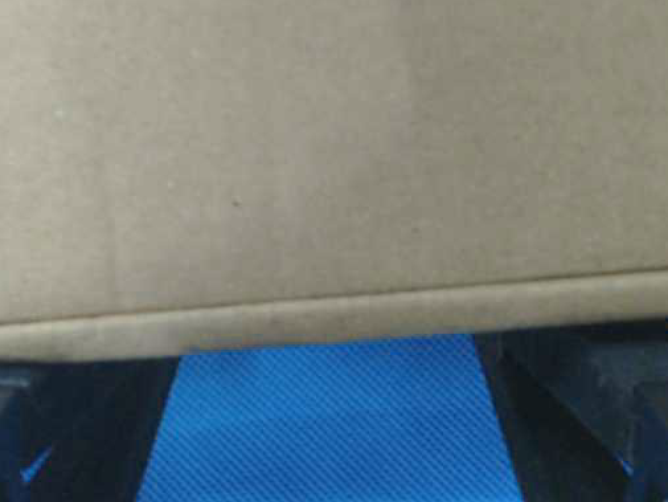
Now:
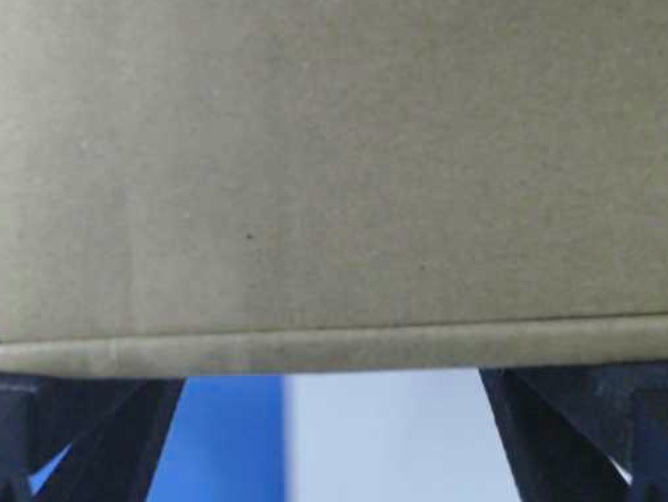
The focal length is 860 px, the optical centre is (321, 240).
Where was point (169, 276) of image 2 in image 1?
moved
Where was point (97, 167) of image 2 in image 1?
moved
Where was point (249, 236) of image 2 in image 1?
moved
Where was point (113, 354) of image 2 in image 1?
moved
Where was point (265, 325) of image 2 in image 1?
moved
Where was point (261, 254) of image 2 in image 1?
moved
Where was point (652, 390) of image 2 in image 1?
on the gripper
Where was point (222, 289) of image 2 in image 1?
moved
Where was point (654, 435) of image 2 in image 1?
on the gripper
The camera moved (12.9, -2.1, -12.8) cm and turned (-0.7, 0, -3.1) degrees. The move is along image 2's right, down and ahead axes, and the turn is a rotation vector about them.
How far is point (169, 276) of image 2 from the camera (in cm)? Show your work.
In image 1: it moved, so can't triangulate
Depth by eye ≈ 9.5 cm
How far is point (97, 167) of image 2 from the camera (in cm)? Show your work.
In image 1: it moved, so can't triangulate
Depth by eye ≈ 9.1 cm
